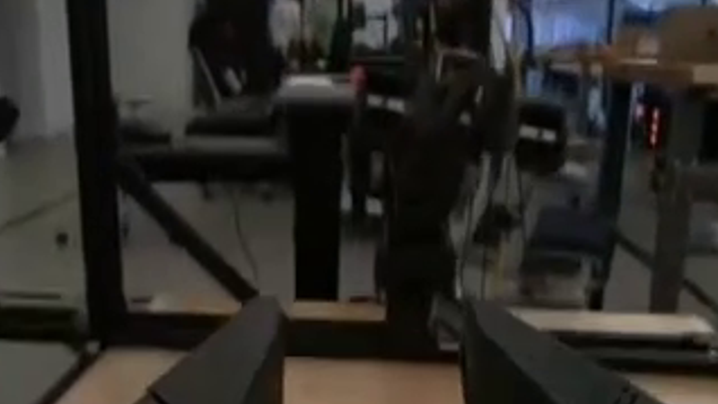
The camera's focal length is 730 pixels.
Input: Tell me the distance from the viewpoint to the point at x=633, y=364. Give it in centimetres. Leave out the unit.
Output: 84.0
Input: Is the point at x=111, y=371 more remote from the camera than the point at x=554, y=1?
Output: no
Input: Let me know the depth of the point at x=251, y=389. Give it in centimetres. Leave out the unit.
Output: 7.5
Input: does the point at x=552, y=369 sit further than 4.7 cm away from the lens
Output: yes
